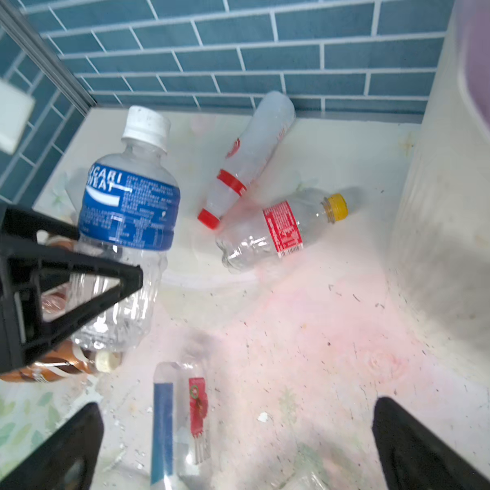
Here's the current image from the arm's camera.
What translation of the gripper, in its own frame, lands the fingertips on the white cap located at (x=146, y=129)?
0.065 m left, 0.074 m up, 0.158 m forward
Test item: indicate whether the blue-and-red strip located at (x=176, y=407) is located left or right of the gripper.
Left
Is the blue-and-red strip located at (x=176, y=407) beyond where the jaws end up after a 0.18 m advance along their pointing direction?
No
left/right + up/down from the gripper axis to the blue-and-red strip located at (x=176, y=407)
0.064 m left, 0.195 m down
